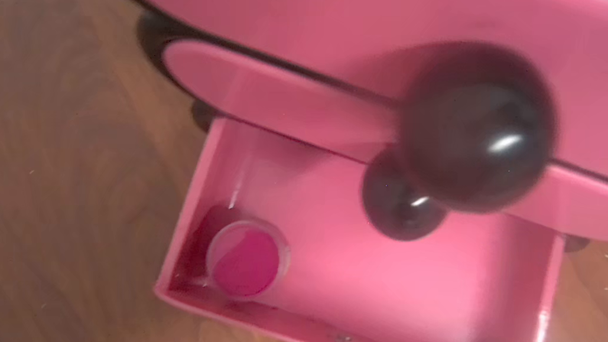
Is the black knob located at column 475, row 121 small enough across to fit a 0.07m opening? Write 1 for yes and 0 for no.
1
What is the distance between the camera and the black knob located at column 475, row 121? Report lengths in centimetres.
approximately 6.9cm
